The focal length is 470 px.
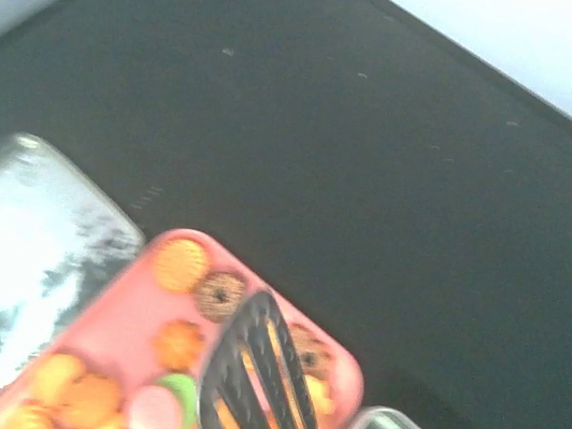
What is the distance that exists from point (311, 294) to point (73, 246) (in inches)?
8.66

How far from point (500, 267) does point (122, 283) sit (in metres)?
0.351

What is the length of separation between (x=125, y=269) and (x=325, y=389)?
0.662 feet

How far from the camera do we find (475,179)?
483 mm

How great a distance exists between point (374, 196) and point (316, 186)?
0.193ft

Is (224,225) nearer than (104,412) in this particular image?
No

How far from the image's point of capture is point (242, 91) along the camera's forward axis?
0.504 meters

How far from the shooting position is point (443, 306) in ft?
1.402

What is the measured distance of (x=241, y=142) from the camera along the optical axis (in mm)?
479

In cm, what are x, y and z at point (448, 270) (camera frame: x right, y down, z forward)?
(15.4, 5.3, 44.2)

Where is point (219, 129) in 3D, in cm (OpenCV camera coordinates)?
(-6.9, -8.9, 48.3)

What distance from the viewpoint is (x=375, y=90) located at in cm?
51.8

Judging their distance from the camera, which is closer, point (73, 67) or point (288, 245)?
point (288, 245)

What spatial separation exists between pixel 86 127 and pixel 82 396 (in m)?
0.262

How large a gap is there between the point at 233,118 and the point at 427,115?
0.693 feet

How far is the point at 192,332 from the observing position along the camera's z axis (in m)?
0.392

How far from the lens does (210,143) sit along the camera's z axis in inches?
18.72

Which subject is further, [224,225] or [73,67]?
[73,67]

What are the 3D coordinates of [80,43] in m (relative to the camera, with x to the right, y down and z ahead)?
(-0.232, -0.193, 0.515)

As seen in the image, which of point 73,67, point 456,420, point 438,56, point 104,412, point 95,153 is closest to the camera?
point 104,412

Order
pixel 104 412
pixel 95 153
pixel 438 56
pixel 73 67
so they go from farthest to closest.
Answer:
pixel 438 56
pixel 73 67
pixel 95 153
pixel 104 412

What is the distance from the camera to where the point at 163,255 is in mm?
413

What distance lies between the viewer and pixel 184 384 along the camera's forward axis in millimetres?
375
